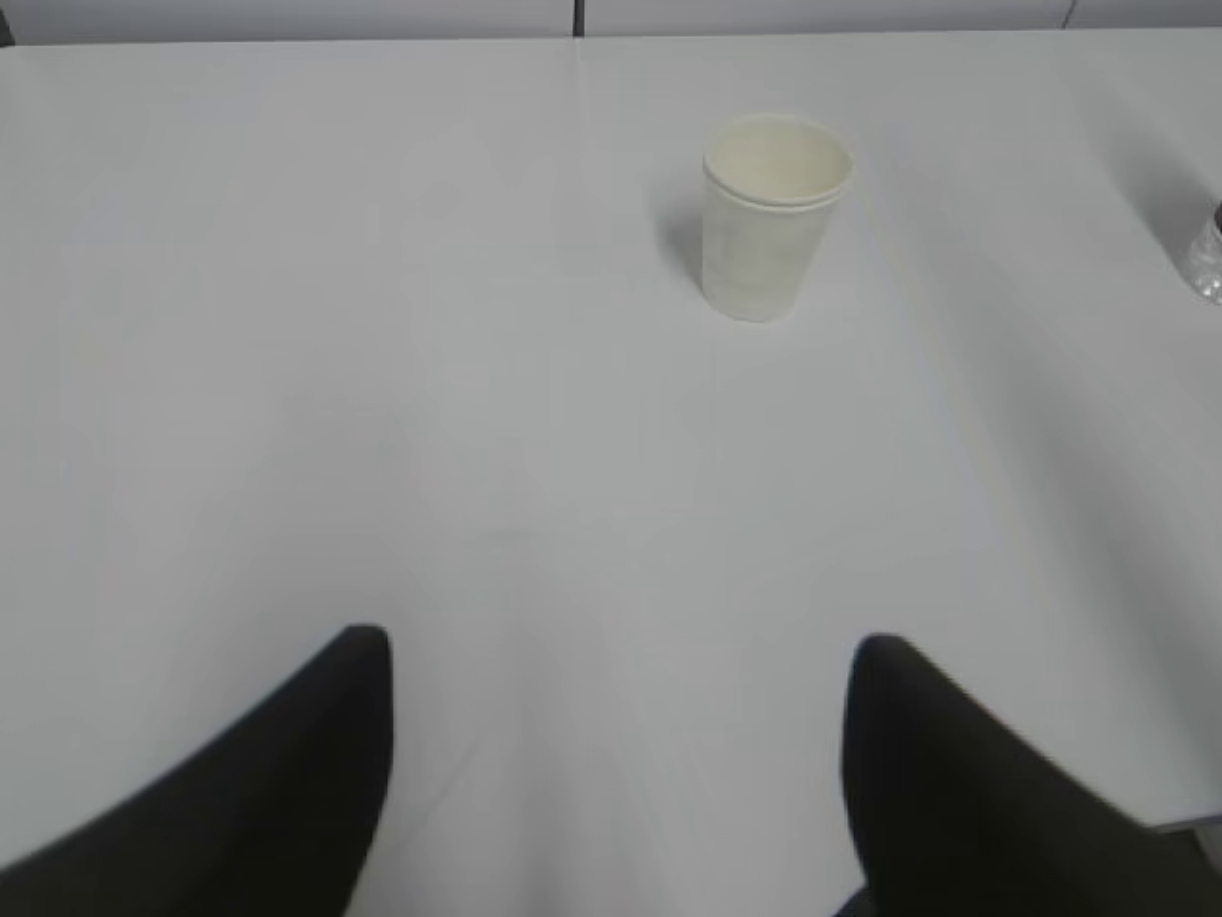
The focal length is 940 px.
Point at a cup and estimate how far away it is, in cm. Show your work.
Position in the image: (778, 170)
Edges: (715, 307), (798, 118)
Size in the image = sqrt((798 - 715)^2 + (307 - 118)^2) = 206 px
Real size ≈ 10.1 cm
Depth = focal length * real size / size in the image = 940 * 10.1 / 206 = 46.1 cm
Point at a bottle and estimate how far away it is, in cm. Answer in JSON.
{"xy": [1203, 266], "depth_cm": 52.1}
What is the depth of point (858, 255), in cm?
53.3
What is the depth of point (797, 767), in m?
0.342
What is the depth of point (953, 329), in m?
0.497
